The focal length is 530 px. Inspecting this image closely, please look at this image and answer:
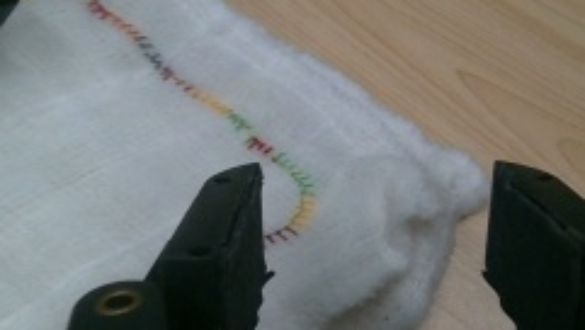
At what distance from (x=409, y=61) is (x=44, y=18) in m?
0.115

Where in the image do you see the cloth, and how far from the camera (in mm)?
(1, 178), 144 mm

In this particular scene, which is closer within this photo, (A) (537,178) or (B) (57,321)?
(A) (537,178)

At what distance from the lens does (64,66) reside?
0.160 m

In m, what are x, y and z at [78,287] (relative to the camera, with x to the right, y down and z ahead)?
(-0.051, 0.030, 0.131)

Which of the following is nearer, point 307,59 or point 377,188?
point 377,188

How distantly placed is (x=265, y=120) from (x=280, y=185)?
2.3cm

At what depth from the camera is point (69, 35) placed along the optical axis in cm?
16.5

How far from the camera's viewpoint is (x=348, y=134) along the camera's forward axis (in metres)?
0.154

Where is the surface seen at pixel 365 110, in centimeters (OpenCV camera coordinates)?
(2.2, -1.7, 15.9)

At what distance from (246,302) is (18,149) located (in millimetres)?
101

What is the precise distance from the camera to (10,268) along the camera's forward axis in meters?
0.134

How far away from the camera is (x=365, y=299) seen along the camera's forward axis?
13.0 centimetres

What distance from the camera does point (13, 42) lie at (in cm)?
16.1

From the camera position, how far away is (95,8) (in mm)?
170

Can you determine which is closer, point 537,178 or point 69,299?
point 537,178

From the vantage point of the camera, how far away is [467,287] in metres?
0.137

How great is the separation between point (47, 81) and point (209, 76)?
0.046 meters
